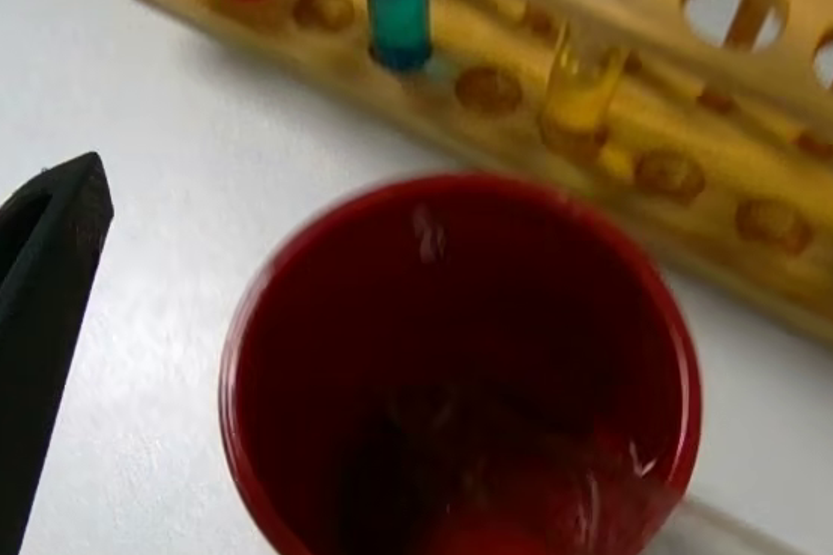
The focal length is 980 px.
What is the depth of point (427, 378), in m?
0.24
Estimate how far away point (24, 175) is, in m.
0.30
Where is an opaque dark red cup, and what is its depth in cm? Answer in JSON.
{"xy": [457, 289], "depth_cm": 20.9}
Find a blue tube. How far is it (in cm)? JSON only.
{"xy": [391, 11], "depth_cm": 27.4}
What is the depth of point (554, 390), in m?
0.23
